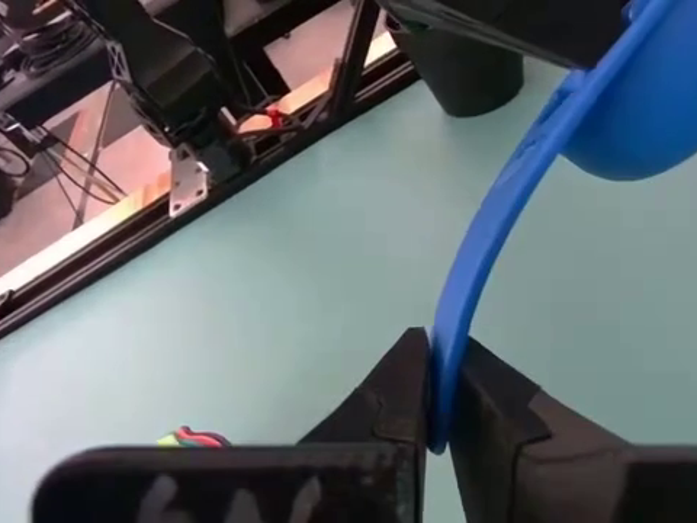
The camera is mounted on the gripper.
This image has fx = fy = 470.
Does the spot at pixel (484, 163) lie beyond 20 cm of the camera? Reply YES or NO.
YES
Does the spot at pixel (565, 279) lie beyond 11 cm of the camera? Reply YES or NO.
YES
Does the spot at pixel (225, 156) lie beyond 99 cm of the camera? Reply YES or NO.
NO
